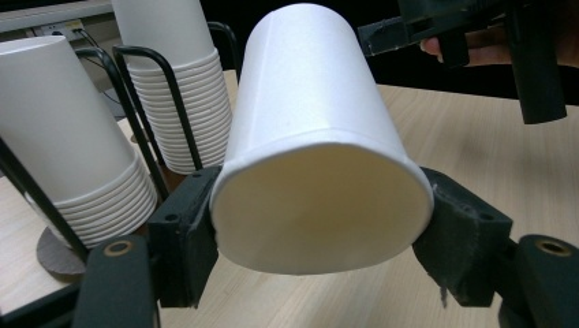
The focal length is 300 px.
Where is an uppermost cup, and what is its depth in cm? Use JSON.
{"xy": [161, 25], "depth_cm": 20.9}
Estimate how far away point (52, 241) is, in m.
0.222
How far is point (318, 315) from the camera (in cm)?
17.1
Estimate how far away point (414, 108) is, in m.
0.371
